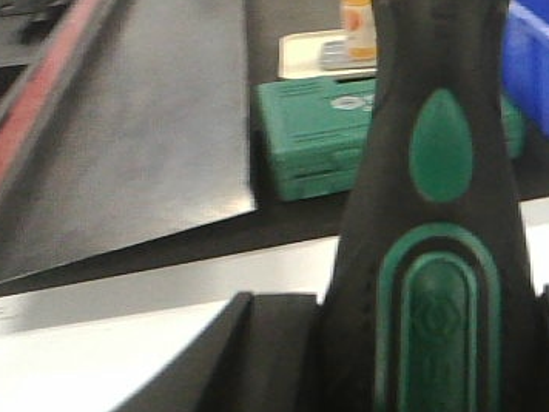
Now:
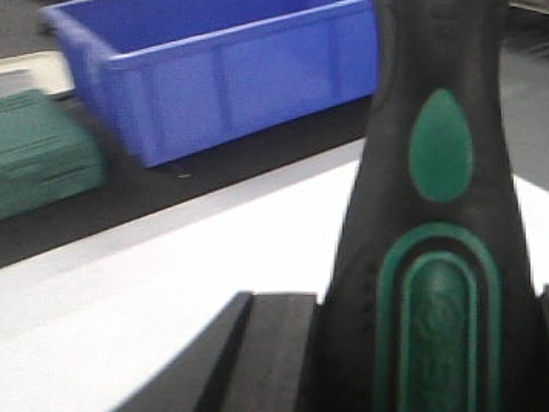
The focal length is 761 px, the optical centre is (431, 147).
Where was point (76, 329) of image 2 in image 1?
hidden
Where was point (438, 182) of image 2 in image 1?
moved
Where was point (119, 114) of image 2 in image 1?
[542, 93]
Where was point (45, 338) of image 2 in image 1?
hidden
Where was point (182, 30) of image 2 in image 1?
out of view
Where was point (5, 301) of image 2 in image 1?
hidden
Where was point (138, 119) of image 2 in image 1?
out of view
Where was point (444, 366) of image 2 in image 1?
moved
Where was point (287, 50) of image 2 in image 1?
out of view
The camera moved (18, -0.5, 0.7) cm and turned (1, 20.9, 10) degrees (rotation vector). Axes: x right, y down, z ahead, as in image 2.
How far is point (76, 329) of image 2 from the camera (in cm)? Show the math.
In image 1: hidden, so can't triangulate
Depth ≈ 82.4 cm
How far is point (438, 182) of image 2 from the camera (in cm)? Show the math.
In image 1: it moved, so can't triangulate
Depth ≈ 10.5 cm
